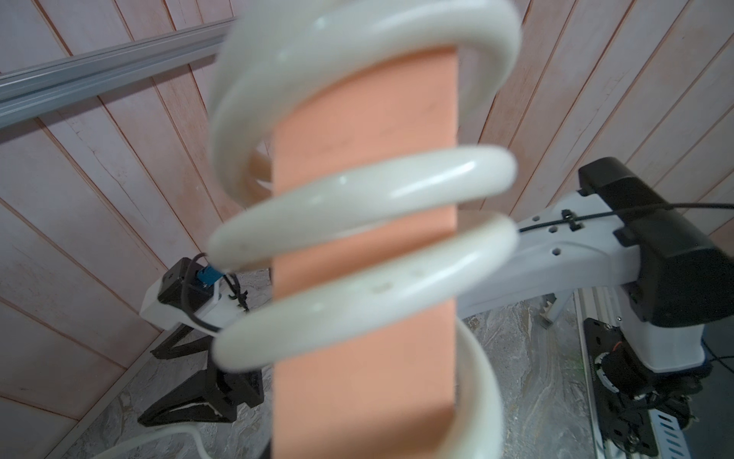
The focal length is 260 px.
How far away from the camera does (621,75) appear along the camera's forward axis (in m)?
0.443

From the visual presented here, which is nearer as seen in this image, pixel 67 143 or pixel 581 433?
pixel 67 143

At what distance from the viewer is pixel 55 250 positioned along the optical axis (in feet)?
1.027

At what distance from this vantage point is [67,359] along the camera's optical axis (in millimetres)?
346

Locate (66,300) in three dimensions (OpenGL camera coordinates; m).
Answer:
(-0.382, -0.079, -0.333)

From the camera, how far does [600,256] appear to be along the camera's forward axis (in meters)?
0.193

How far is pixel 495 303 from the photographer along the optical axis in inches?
9.11

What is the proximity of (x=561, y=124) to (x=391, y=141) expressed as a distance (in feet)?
2.124

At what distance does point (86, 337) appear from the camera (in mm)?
363

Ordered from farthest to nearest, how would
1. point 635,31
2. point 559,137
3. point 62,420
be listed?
1. point 559,137
2. point 635,31
3. point 62,420

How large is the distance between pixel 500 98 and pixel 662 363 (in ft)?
1.551

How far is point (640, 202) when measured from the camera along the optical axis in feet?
0.638

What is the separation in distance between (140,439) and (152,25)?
548 mm

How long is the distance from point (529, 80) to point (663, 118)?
23.1 centimetres

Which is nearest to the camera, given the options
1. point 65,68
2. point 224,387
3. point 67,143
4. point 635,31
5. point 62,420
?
point 224,387

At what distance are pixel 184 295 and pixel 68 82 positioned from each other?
0.864ft

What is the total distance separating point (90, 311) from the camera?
360 millimetres

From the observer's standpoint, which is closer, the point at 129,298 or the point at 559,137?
the point at 129,298

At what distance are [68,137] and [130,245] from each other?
153 millimetres

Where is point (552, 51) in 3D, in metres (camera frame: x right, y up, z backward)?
(0.346, 0.307, -0.460)

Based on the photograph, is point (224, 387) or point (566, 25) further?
point (566, 25)

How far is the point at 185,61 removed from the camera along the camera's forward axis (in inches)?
14.30

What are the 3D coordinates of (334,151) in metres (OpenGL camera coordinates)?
(-0.005, 0.015, -0.050)
